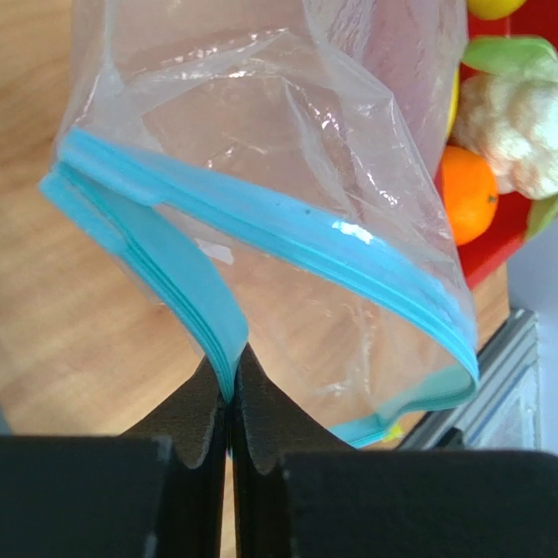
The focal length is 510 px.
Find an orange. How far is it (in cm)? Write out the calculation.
Position in the image: (469, 179)
Endpoints: (468, 151), (471, 240)
Size in the image = sqrt((471 - 468)^2 + (240 - 151)^2) = 89 px
Physical size: about 6.4 cm
Distance from the camera = focal length * physical size / size in the image = 510 * 6.4 / 89 = 36.7 cm
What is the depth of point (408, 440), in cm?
50.2
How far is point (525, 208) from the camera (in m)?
0.432
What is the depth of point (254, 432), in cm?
8.1
